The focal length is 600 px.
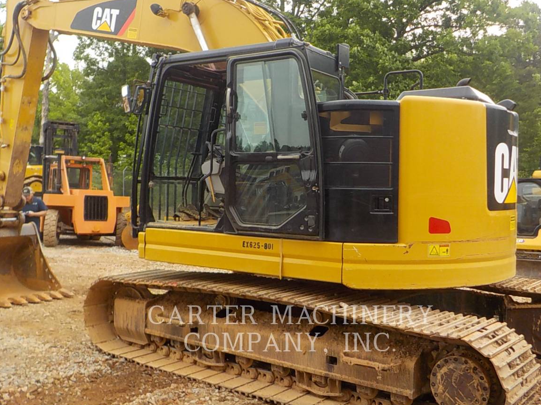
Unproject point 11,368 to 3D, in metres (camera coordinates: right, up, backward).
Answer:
(-2.25, -1.44, -5.28)

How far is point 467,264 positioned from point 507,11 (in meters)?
19.9

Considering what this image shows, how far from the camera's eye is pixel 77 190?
14303mm

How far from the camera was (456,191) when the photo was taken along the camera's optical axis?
424 cm

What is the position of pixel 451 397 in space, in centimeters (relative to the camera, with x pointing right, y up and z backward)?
(117, -126, -391)

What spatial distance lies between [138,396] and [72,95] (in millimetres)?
34394

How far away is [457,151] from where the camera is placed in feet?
14.0

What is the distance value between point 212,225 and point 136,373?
1.45 m

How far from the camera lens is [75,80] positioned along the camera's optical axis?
41279 mm

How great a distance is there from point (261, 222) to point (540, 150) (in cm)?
2490

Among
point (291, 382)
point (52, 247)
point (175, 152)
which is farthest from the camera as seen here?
point (52, 247)

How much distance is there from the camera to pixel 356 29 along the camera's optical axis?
19.0 metres

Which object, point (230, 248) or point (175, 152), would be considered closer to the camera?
point (230, 248)

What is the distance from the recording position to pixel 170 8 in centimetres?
593

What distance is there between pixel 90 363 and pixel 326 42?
17.0 meters

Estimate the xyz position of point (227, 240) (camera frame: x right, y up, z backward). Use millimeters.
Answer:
(-344, -305, -4835)

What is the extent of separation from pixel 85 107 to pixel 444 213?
2677cm

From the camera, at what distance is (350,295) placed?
15.4 ft

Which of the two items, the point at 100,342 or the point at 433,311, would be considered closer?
the point at 433,311

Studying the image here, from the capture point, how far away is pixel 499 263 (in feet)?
14.7

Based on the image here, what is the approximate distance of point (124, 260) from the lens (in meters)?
12.2

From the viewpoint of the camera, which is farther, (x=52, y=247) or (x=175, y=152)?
(x=52, y=247)

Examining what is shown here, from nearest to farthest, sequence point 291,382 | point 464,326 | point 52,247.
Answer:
point 464,326 < point 291,382 < point 52,247
